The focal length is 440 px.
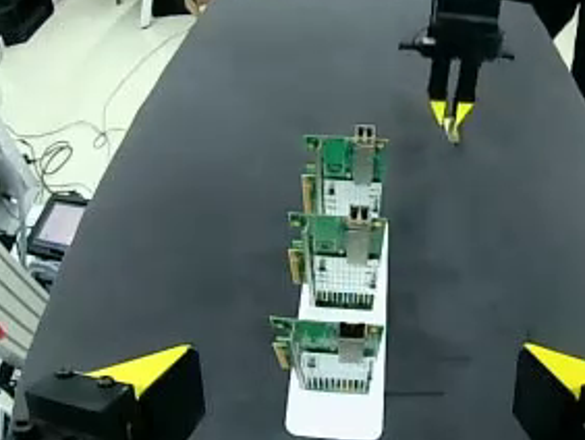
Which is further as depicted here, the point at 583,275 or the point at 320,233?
the point at 583,275

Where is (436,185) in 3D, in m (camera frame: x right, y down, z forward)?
(0.161, -0.038, 0.473)

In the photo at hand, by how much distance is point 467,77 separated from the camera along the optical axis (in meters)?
0.435

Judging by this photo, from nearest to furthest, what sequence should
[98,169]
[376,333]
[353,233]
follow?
[376,333]
[353,233]
[98,169]

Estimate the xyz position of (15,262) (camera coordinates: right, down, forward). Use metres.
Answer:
(-0.546, 0.087, 0.730)

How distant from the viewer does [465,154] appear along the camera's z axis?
19.56 inches

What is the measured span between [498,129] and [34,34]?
10.768 ft

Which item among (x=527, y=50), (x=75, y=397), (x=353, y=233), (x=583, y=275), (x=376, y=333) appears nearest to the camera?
(x=75, y=397)

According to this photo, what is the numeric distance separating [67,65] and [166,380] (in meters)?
2.684

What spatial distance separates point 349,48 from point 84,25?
2613 mm

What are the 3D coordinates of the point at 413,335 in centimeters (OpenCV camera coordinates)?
(10.6, 10.4, 37.2)

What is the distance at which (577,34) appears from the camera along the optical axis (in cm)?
93.8

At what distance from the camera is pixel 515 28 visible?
67.4 centimetres

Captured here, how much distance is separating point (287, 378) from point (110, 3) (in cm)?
314.7

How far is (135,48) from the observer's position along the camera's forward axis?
2.212 m

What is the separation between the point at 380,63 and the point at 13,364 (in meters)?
0.850

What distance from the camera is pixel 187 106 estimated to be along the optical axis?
607mm

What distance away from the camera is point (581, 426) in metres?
0.066

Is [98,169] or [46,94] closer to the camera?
[98,169]

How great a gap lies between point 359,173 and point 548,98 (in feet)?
1.316

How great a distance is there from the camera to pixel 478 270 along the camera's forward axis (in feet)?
1.317

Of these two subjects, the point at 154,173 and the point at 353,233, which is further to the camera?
the point at 154,173

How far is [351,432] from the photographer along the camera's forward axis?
0.328m
